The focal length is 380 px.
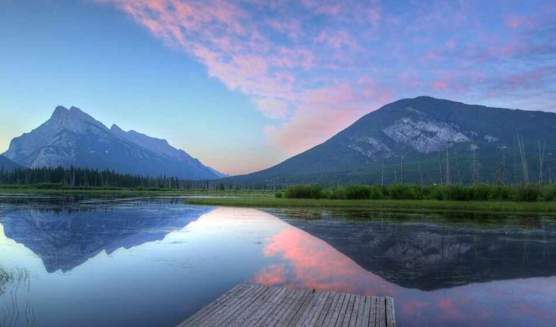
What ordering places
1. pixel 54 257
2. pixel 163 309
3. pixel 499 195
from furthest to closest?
pixel 499 195
pixel 54 257
pixel 163 309

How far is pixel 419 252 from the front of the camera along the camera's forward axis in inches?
961

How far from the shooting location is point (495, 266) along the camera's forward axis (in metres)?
20.5

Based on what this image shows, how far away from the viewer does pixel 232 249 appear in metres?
25.3

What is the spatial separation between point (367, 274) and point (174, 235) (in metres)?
17.8

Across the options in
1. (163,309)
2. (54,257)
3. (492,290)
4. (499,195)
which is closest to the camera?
(163,309)

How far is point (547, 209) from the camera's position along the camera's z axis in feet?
178

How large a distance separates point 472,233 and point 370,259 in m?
15.5

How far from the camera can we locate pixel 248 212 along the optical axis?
56.5m

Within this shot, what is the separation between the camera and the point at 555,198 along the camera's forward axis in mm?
60027

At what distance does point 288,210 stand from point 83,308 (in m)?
45.7

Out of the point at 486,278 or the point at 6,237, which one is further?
the point at 6,237

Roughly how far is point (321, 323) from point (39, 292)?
1090 centimetres

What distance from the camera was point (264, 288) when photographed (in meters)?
15.2

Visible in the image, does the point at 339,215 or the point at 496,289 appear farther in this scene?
the point at 339,215

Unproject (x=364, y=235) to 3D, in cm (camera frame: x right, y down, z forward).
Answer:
(720, 597, 3175)

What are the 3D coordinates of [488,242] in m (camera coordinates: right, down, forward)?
(15.45, 5.82, 28.16)

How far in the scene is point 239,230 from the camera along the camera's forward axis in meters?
34.7

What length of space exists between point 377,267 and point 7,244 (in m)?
23.2

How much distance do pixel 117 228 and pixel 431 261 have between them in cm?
2590

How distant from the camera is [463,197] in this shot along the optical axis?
216 feet

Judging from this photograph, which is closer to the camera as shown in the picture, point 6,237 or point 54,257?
point 54,257

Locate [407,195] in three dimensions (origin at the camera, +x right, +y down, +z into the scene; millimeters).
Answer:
(24073, 6049, 70947)
